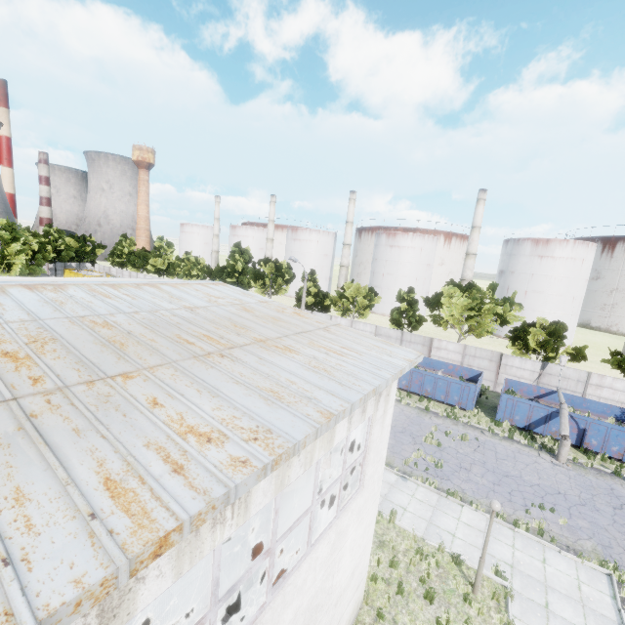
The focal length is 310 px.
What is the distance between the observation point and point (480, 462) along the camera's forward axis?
58.2ft

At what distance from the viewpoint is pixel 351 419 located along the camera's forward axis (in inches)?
244

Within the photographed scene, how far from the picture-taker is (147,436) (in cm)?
347

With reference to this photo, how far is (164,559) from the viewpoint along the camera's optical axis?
301cm

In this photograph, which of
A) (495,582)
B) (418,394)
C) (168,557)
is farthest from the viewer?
(418,394)

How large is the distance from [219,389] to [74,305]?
15.6 feet

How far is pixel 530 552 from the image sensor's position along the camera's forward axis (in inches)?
481

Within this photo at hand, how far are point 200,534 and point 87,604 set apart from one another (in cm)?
142

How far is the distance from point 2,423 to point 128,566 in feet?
7.38

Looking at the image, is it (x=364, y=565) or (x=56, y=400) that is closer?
(x=56, y=400)

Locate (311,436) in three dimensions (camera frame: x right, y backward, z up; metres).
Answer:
(-0.02, -4.12, -1.63)

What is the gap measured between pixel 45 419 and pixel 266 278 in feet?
148

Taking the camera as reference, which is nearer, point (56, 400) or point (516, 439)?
point (56, 400)

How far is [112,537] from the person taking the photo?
92.8 inches

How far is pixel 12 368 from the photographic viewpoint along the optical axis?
421 cm

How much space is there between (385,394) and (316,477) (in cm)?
290

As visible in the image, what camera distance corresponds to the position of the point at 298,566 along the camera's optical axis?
18.4ft

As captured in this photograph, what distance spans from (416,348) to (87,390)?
31826 millimetres

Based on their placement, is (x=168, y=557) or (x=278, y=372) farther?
(x=278, y=372)

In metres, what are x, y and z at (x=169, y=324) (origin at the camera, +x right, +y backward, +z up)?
(-3.19, -6.97, -0.27)

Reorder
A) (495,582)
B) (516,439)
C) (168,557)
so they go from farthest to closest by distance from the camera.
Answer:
(516,439), (495,582), (168,557)

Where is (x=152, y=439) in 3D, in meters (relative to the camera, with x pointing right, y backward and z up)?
(-1.75, -3.43, -1.40)

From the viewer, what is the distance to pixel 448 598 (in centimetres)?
1016
